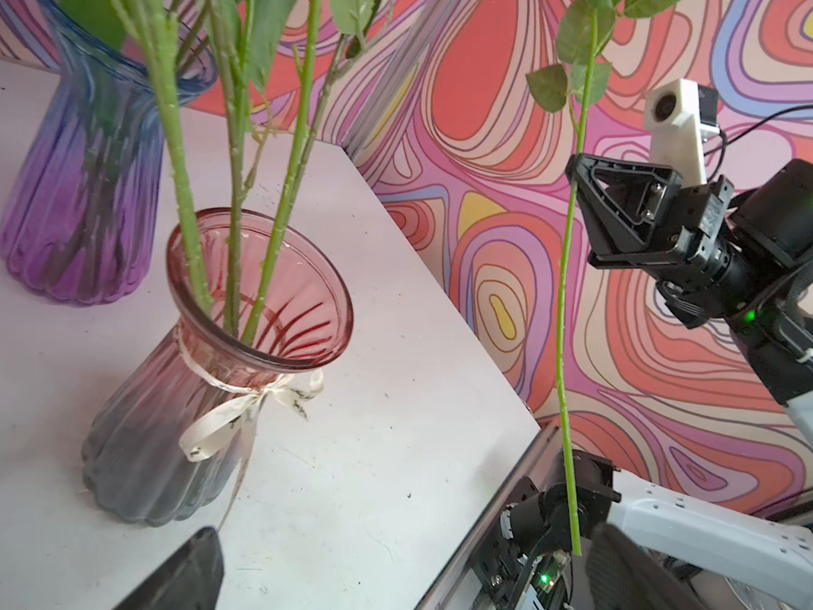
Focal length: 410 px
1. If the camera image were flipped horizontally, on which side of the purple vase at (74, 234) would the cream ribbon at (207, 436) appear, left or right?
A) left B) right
A)
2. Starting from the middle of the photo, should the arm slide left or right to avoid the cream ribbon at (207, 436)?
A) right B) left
A)
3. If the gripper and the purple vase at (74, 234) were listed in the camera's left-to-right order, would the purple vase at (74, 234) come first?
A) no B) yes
B)
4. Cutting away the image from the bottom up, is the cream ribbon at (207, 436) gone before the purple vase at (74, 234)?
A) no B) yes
B)
